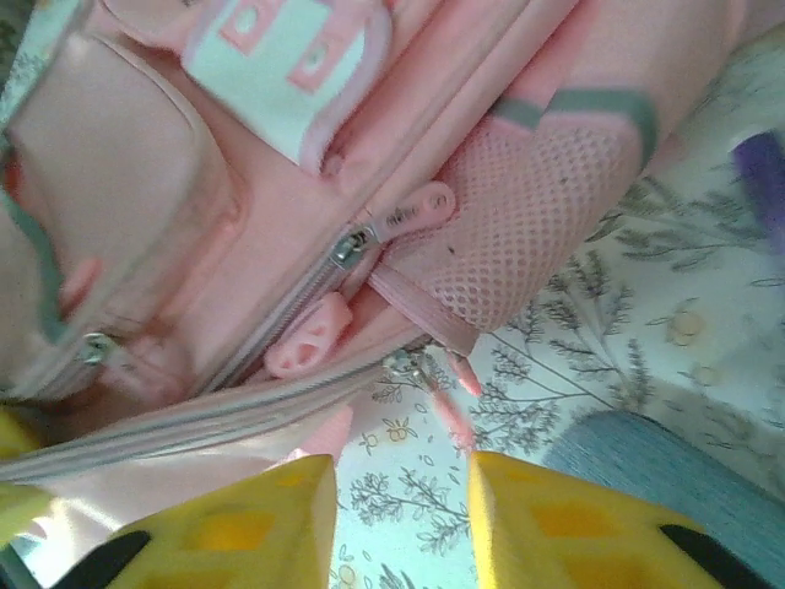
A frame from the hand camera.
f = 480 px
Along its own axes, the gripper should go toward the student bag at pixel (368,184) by 0.010 m to the left and 0.034 m up.
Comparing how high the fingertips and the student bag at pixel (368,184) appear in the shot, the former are lower.
